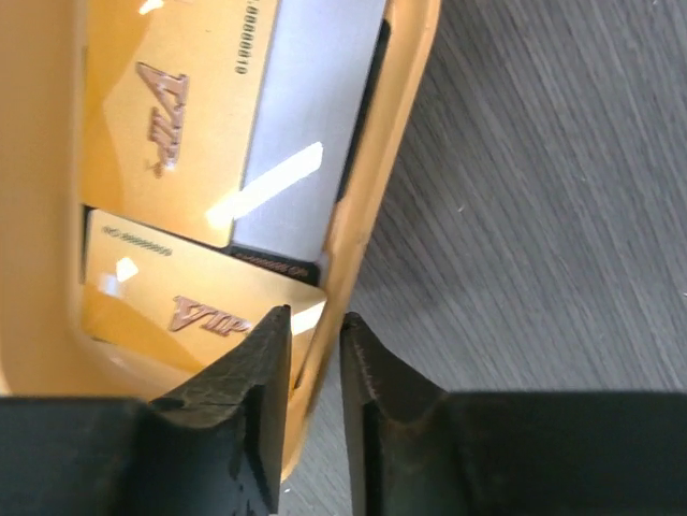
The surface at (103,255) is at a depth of 16 cm.
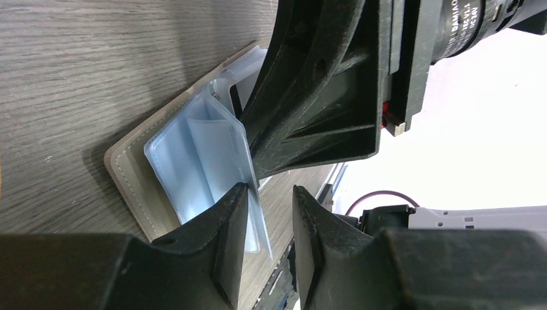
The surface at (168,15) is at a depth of 14 cm.
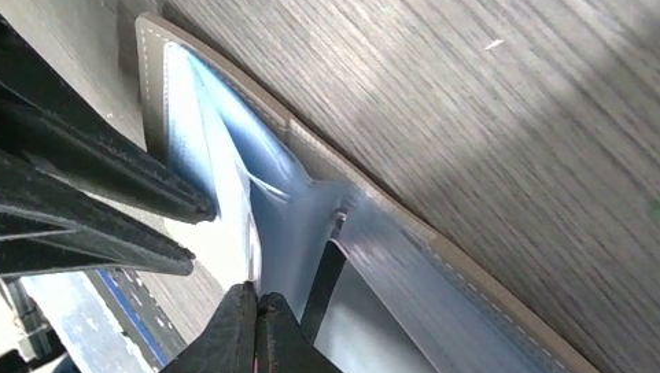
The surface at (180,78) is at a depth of 17 cm.
